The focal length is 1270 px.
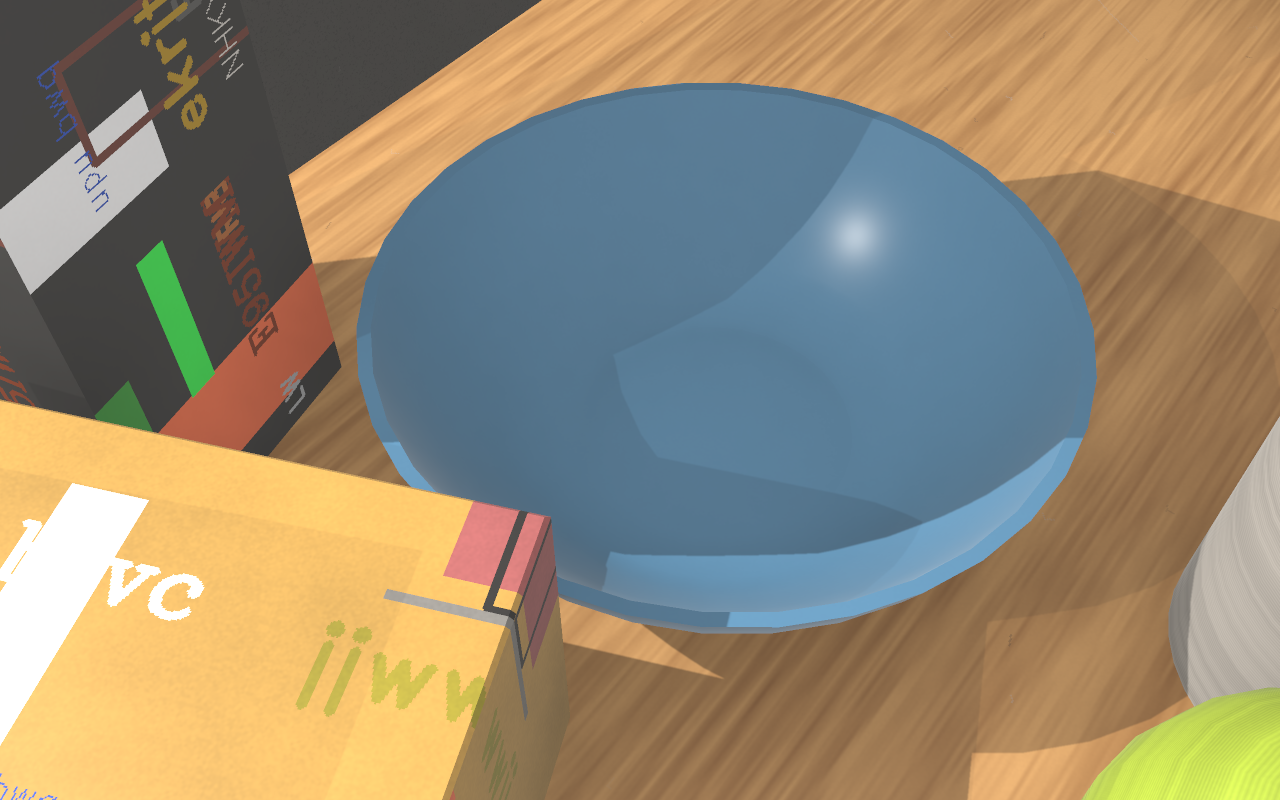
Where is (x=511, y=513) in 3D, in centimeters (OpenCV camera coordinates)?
(-2.1, 1.8, 20.2)

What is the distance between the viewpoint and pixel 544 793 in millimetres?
246

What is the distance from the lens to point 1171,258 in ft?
1.130

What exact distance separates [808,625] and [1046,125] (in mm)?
217

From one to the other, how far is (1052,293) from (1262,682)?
3.53 inches

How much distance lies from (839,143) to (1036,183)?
0.080m

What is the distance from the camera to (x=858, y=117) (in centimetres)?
31.1

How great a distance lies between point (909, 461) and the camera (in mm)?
291

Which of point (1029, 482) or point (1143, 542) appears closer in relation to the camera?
point (1029, 482)

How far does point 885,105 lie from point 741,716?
0.207m

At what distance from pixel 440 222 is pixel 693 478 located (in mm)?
83

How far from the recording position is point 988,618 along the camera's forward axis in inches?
10.79

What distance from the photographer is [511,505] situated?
274 millimetres

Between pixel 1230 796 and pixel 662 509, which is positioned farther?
pixel 662 509

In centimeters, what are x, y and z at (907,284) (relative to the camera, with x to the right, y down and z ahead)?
(6.6, -2.8, 31.1)

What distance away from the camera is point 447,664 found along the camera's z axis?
0.185 metres

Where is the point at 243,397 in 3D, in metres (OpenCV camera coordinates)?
(-0.088, -0.001, 0.283)

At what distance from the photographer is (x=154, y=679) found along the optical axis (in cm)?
18.4

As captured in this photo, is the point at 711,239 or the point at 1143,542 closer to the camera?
the point at 1143,542

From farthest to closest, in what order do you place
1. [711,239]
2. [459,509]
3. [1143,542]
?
1. [711,239]
2. [1143,542]
3. [459,509]

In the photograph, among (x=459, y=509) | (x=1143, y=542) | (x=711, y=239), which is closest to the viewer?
(x=459, y=509)

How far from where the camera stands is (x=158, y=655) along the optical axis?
0.186 m

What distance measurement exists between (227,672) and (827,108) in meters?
0.201
